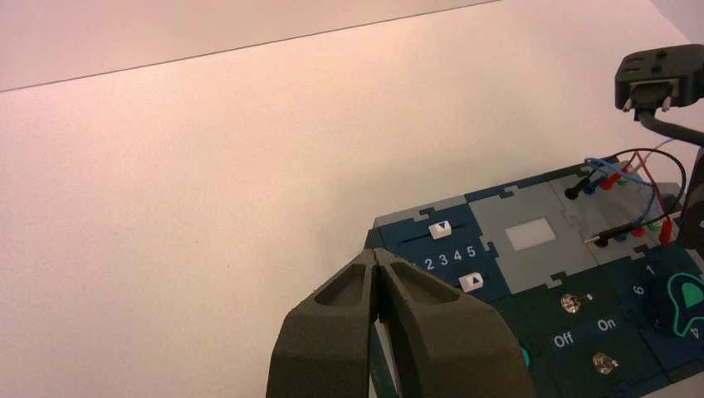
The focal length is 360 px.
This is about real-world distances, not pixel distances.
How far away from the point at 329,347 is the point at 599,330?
349 millimetres

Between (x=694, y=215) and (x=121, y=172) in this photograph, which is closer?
(x=694, y=215)

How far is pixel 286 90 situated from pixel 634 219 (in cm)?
46.0

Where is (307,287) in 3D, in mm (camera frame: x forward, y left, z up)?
(406, 49, -96)

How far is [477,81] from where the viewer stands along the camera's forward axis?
56.0 centimetres

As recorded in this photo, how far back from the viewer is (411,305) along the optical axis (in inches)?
3.43

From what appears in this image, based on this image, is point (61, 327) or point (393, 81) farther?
point (393, 81)

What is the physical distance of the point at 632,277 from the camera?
34.5 cm

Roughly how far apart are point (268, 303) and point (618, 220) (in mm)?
381

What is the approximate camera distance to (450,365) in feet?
0.228

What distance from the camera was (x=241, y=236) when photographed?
1.403 ft

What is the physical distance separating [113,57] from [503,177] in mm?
571

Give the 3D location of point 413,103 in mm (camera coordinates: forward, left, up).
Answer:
(534, -93, 147)

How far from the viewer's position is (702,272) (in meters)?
0.353

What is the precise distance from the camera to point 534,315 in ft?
1.061

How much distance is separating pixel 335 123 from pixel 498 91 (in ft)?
0.853

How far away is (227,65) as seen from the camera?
545mm

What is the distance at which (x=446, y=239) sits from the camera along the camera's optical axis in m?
0.350

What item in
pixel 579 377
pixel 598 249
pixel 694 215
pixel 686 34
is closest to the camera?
pixel 694 215

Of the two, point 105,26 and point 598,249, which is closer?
point 598,249

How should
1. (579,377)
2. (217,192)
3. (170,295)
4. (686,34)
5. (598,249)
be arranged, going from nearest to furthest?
1. (579,377)
2. (598,249)
3. (170,295)
4. (217,192)
5. (686,34)

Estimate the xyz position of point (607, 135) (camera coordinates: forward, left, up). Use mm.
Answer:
(529, -380, 99)

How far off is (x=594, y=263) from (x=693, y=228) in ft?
0.275
